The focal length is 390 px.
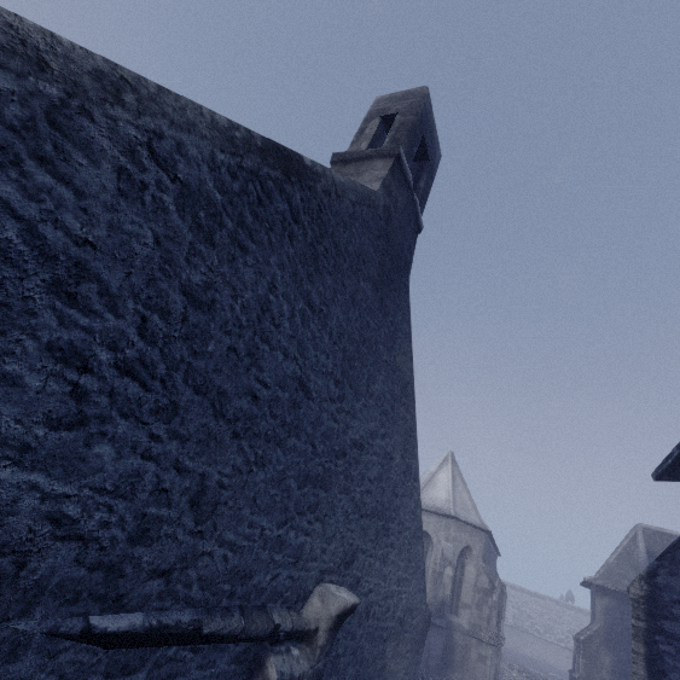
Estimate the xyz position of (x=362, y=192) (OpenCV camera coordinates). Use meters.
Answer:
(0.32, -2.07, 5.32)

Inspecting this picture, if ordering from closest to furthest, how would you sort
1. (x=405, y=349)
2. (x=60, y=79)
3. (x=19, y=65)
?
(x=19, y=65)
(x=60, y=79)
(x=405, y=349)

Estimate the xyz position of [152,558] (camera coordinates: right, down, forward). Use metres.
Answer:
(-1.32, 1.54, 2.83)

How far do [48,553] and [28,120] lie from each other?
224 cm

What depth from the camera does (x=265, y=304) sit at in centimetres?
361

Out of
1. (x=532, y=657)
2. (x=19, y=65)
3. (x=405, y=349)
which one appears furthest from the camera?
(x=532, y=657)

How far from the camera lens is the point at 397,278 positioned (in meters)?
6.73

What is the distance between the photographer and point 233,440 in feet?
11.3

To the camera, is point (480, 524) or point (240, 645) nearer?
point (240, 645)

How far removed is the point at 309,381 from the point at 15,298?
2.96 m

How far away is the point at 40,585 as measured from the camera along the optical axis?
7.17 ft

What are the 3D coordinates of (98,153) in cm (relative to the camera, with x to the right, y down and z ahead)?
(-133, -103, 213)

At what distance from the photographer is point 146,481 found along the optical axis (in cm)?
269

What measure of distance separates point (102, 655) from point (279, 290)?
2911 millimetres

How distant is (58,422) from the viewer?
7.03ft

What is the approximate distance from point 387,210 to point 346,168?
55.4 inches

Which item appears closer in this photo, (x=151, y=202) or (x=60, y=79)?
(x=60, y=79)

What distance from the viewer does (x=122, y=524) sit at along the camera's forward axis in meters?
2.57

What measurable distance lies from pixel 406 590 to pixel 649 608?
4571 millimetres

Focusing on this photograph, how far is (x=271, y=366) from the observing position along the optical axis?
380 cm

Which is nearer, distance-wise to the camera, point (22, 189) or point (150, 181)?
point (22, 189)

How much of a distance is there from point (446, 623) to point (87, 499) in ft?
81.3

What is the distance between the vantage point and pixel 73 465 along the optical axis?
2240 mm
